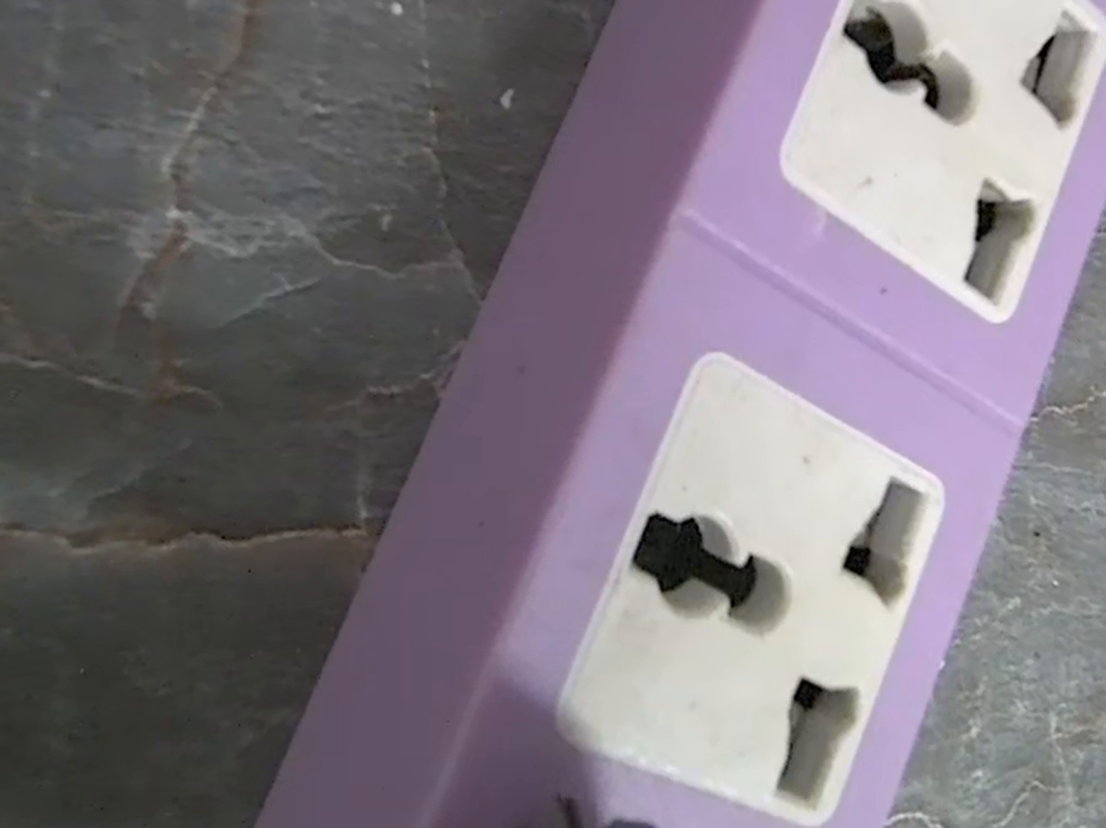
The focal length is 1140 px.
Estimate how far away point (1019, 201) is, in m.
0.12
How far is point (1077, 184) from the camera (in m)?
0.12
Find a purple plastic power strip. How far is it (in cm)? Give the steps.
Location: (834, 322)
Opposite edges: (417, 461), (934, 685)
Size in the image = √((934 − 417)² + (685 − 461)²) = 563 px
True size ≈ 5.6 cm
Distance = focal length × true size / size in the image = 1140 × 5.6 / 563 = 11.3 cm
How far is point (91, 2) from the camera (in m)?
0.10
